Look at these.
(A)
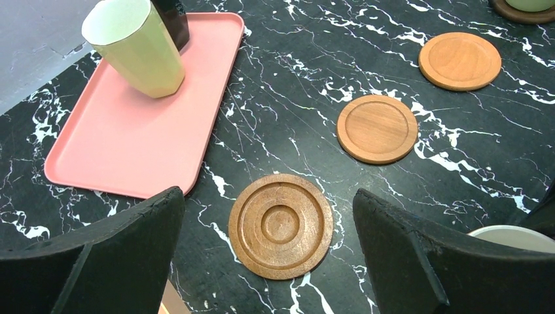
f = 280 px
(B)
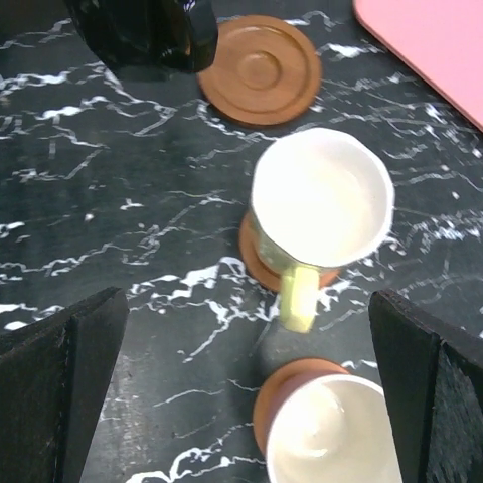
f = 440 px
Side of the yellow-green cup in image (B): right.
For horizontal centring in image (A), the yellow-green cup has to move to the right.
